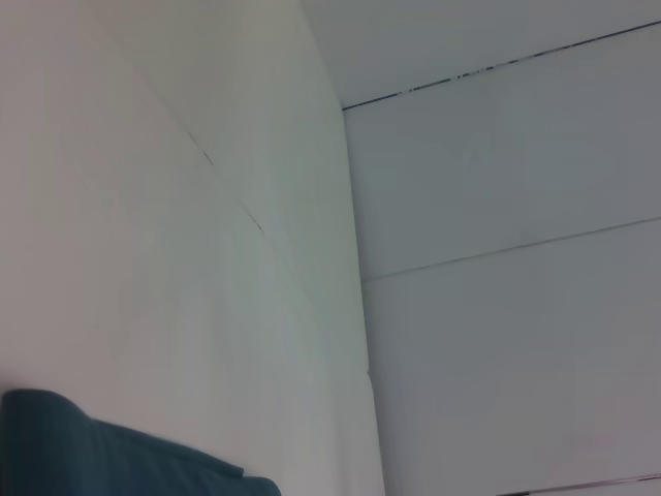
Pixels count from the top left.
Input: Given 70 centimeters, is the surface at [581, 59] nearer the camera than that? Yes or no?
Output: no
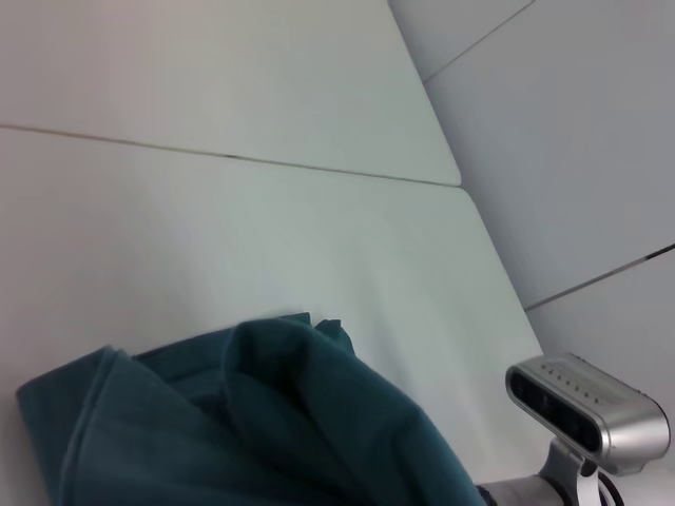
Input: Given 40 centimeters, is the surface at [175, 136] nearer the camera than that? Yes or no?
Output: no
